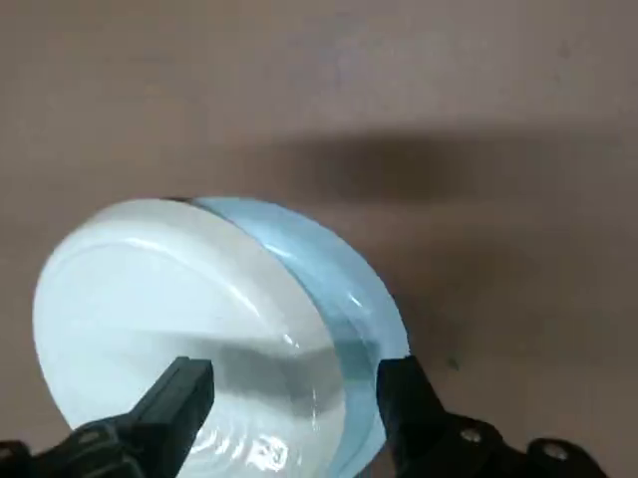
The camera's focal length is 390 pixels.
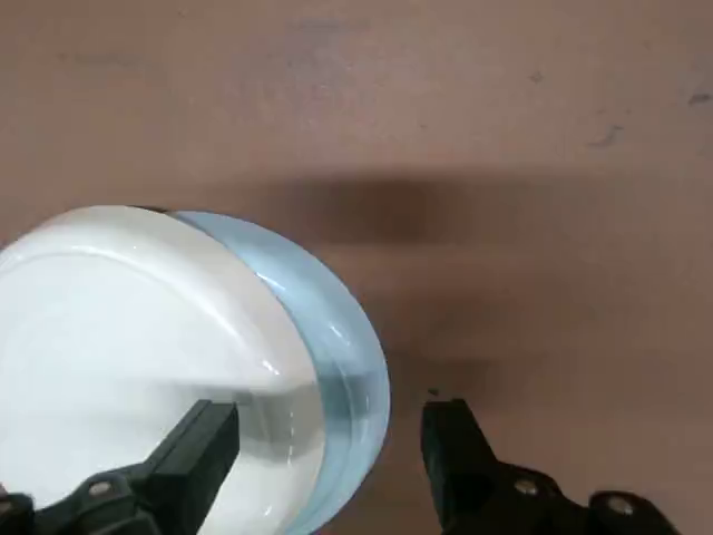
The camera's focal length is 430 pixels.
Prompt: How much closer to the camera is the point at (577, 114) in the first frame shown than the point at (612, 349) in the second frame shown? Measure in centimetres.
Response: 4.3 cm

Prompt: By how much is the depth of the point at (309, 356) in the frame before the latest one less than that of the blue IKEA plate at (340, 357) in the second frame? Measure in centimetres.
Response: 2.9 cm

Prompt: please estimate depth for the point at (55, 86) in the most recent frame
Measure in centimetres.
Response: around 18.2 cm

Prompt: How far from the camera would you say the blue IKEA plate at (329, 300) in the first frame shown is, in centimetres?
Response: around 16.1 cm

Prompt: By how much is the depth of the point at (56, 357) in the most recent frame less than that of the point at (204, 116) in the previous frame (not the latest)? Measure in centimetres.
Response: 2.6 cm

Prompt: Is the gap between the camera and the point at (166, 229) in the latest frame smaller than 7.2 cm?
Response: no

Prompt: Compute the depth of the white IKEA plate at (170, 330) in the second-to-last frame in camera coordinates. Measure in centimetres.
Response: around 14.9 cm

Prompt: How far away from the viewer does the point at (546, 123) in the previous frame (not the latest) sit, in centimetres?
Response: around 15.2 cm

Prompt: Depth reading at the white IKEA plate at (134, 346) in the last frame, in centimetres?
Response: around 14.7 cm

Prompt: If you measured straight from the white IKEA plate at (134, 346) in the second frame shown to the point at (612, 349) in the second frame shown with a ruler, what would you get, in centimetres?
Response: around 19.6 cm

